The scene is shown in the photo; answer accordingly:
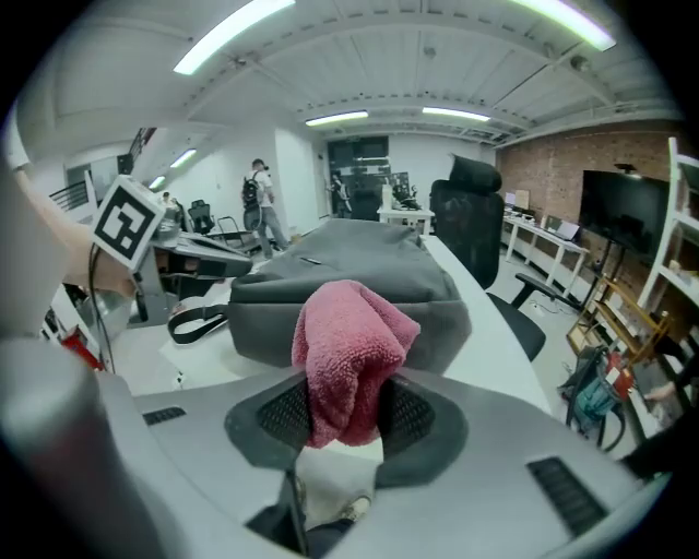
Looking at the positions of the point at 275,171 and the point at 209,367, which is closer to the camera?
the point at 209,367

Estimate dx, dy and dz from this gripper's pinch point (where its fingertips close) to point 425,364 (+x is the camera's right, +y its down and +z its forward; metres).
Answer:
(0.085, 0.027, 0.041)

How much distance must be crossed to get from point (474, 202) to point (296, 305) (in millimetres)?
908

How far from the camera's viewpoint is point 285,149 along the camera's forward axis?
2.635 metres

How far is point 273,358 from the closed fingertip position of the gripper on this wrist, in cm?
10.0

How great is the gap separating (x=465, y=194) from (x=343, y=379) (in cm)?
90.4

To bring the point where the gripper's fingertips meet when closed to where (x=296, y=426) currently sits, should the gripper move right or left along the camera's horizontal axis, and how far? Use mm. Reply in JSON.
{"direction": "left", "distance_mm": 21}

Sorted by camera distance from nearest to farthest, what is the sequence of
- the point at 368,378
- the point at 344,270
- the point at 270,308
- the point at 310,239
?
the point at 368,378 → the point at 270,308 → the point at 344,270 → the point at 310,239

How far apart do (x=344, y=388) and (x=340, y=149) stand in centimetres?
580.6

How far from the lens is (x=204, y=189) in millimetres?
3077

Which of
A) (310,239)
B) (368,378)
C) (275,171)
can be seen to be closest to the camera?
(368,378)

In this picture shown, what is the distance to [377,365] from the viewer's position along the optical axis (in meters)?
0.071

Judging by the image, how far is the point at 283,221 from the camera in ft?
10.373

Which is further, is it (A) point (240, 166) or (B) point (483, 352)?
(A) point (240, 166)

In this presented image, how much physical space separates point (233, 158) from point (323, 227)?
4.106 metres

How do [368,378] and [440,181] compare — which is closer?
[368,378]

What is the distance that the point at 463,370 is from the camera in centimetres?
17.4

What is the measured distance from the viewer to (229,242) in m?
2.896

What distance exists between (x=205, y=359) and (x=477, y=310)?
479mm

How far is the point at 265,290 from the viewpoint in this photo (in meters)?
0.169

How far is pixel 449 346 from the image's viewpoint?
14.3 centimetres

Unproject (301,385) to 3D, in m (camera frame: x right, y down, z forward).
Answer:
(-0.024, 0.052, 0.075)

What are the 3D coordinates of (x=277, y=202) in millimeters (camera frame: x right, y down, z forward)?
(-1408, -1642, 2972)

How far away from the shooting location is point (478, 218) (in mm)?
650

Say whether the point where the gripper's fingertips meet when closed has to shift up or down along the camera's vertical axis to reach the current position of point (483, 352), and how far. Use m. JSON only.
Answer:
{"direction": "down", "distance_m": 0.046}

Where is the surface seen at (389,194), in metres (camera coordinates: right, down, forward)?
(0.444, -0.967, 1.631)

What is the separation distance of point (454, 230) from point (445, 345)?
2.325 feet
